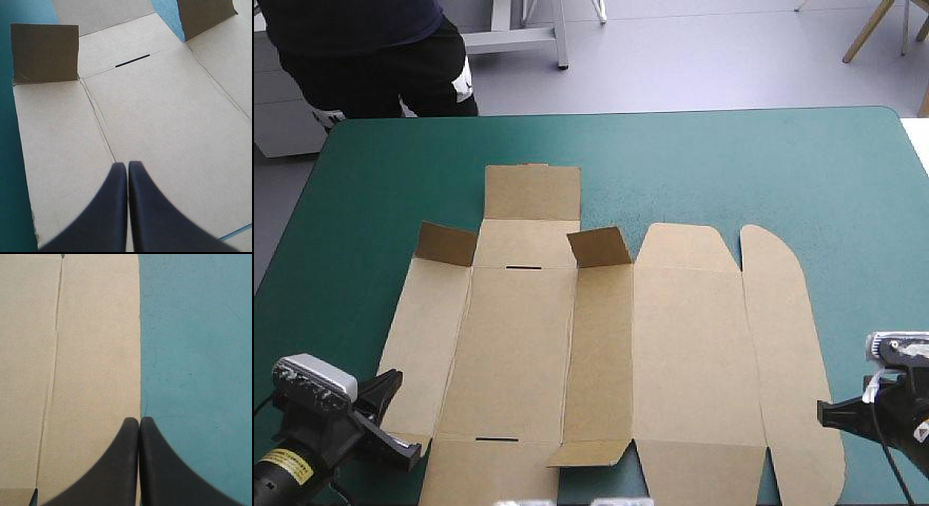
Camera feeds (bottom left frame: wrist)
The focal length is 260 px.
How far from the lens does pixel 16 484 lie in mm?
251

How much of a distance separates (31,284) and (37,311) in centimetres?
4.0

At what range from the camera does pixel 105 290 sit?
0.324 m

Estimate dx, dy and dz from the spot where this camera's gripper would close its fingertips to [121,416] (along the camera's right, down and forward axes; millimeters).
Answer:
(-10, 12, 152)

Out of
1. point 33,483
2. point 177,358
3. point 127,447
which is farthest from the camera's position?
point 177,358

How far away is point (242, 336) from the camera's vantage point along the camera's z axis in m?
0.310

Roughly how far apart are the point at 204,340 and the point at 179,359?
0.130 ft

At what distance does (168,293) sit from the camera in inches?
12.89

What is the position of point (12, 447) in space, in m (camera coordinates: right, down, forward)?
(-0.110, 0.065, 0.262)

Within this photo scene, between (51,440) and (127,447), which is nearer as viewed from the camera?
(127,447)

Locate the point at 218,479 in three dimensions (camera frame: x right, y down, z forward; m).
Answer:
(0.091, 0.098, 0.260)

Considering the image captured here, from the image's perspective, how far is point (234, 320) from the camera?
1.040 ft

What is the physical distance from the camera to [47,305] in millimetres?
314

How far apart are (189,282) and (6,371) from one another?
24.7cm

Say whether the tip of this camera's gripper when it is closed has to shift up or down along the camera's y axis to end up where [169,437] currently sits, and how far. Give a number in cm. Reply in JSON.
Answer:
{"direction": "down", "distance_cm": 3.3}

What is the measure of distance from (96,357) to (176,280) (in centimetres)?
14.8

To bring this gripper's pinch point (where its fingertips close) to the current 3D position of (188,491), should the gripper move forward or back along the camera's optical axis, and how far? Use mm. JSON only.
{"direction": "back", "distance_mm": 58}

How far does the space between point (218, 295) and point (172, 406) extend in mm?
160

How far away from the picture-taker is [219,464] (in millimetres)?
264

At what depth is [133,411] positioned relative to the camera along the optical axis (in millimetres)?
278

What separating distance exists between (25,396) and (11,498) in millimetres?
96

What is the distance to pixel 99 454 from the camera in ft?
0.862

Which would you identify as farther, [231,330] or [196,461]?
[231,330]

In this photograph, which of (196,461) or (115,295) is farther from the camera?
(115,295)

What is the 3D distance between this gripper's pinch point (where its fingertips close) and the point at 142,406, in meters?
0.158

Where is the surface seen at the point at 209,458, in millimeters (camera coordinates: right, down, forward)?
(84, 79, 266)

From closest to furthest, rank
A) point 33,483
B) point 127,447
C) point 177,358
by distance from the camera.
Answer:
point 127,447, point 33,483, point 177,358
